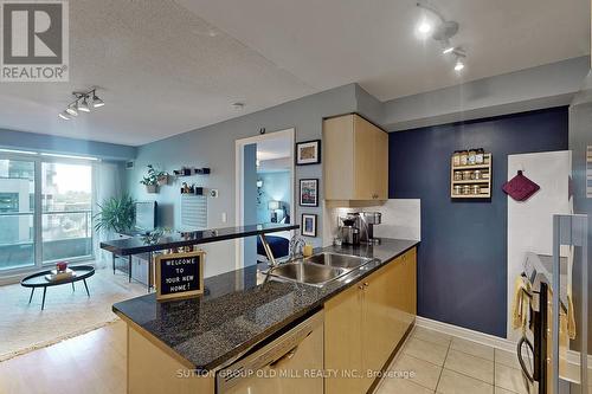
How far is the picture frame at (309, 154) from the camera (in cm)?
263.3
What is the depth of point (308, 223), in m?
2.67
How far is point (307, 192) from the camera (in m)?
2.64
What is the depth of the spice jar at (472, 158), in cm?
260.7
